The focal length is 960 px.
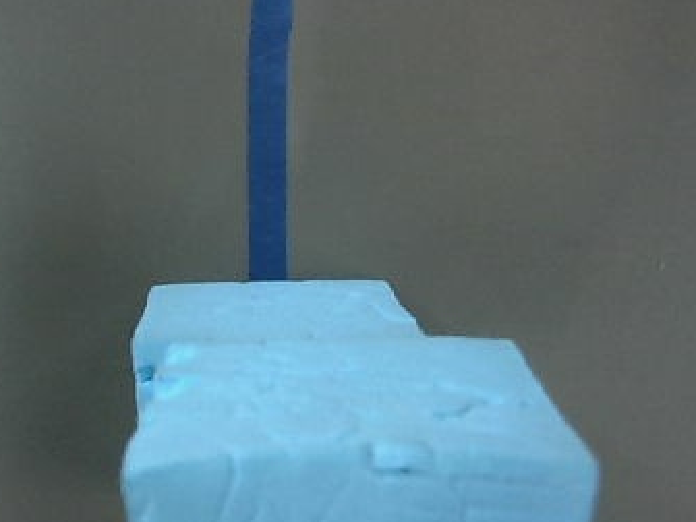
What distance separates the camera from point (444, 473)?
0.125m

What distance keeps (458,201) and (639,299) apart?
2.18 inches

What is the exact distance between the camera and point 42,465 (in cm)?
25.3

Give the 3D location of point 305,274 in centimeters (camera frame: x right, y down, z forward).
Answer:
(-1.1, 0.4, 25.1)

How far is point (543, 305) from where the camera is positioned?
259 millimetres

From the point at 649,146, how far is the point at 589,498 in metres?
0.147

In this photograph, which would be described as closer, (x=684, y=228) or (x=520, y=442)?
(x=520, y=442)

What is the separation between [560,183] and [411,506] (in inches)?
5.76

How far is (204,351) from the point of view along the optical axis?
0.557 ft

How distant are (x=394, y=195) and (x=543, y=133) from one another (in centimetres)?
4.1

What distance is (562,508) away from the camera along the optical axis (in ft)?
0.415

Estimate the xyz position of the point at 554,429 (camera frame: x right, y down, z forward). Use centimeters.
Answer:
(2.8, 2.3, 13.4)

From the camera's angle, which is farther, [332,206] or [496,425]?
[332,206]

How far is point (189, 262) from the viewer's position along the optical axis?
24.7 cm

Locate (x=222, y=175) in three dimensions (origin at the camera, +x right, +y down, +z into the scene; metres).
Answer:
(-0.032, -0.022, 0.244)

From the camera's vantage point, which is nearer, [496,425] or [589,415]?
[496,425]

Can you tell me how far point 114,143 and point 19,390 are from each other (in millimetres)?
70

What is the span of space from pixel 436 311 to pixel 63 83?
4.44 inches

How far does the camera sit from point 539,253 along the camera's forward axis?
0.257 meters

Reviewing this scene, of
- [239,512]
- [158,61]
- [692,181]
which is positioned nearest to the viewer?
[239,512]

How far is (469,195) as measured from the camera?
0.252 metres

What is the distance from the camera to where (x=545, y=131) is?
251 mm

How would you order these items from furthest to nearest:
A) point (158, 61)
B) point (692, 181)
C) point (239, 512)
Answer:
1. point (692, 181)
2. point (158, 61)
3. point (239, 512)
